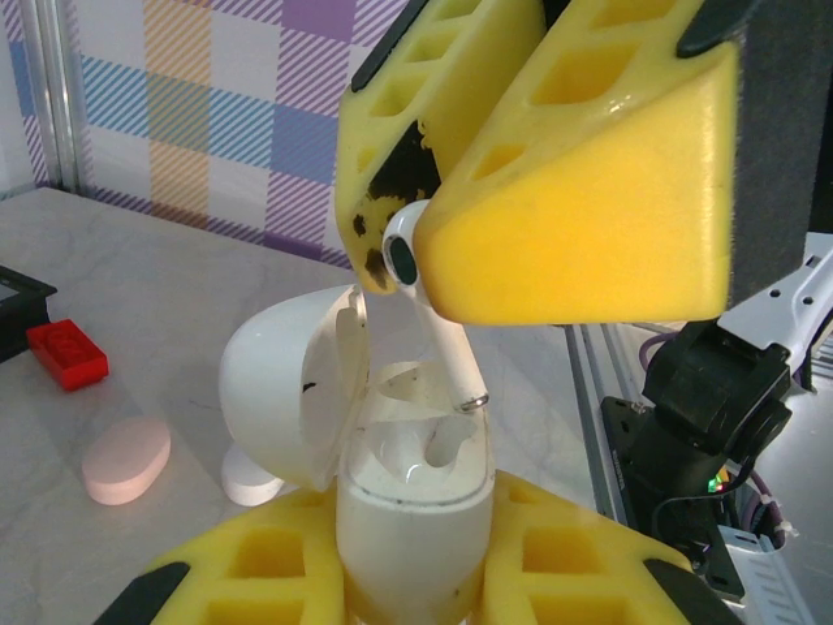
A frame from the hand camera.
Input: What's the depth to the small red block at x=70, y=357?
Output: The depth is 38.5 centimeters.
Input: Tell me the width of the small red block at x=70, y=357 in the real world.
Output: 3.7 centimeters or so.
